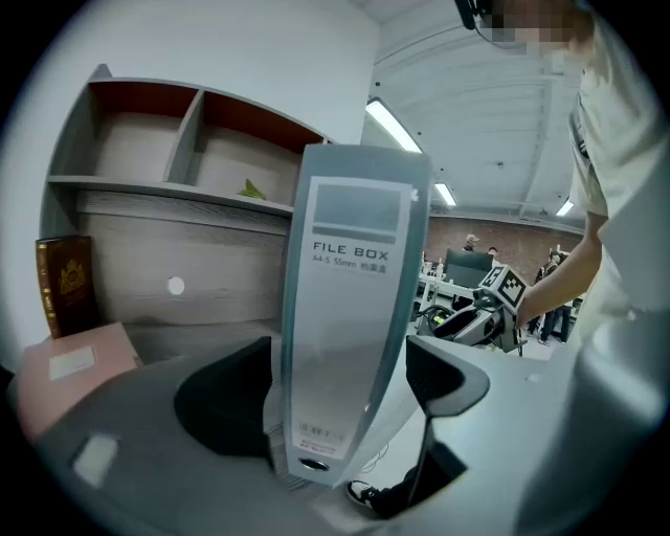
is point (257,154) further away than 0.2m from cam
Answer: Yes
Is the camera closer to point (221,135) than to point (443,344)?
Answer: No
Judging by depth only, is point (472,204) nearer to the viewer than point (308,143)?
Answer: No
In this picture, how far from the camera is point (470,192) (m)?
Answer: 2.853
From where this photo was taken, how far away is point (266,188) (m)?
Answer: 0.406
Please determine how far apart point (308,143) and point (221,135) are. Answer in m.
Answer: 0.240
How far apart, point to point, are point (472,204) and point (443,344) (m)?
Answer: 5.170
